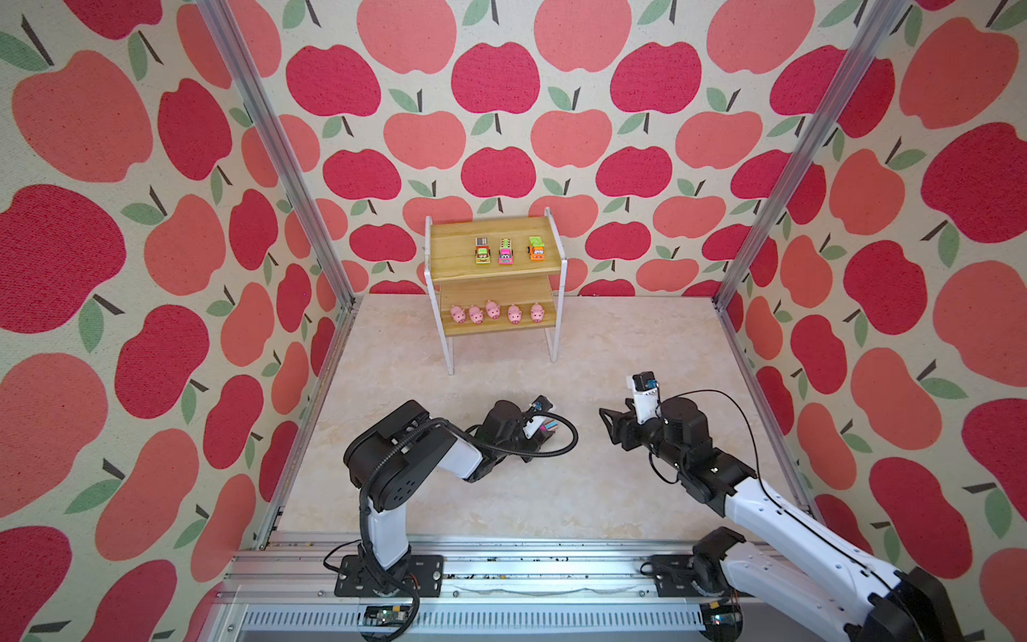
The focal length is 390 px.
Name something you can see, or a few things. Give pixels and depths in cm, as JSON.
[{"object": "small pink toy car", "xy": [506, 258], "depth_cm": 82.4}, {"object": "green orange toy truck", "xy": [536, 250], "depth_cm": 83.2}, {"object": "brown toy block car", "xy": [483, 252], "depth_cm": 82.1}, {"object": "two-tier wooden shelf", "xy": [485, 279], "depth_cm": 81.6}]
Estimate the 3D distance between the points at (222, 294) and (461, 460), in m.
0.555
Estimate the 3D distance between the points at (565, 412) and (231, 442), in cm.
71.9
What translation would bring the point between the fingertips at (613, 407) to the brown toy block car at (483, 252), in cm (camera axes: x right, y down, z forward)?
-27.4, -32.7, -0.6
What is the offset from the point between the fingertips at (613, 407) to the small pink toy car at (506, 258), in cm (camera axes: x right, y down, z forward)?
-22.6, -31.6, -0.4
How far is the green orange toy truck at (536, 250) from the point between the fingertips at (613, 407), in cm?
37.2
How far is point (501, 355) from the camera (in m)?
1.096
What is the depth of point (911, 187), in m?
0.670
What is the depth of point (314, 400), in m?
1.063
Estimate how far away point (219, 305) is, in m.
0.731
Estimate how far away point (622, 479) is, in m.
0.880
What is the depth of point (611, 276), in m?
1.217
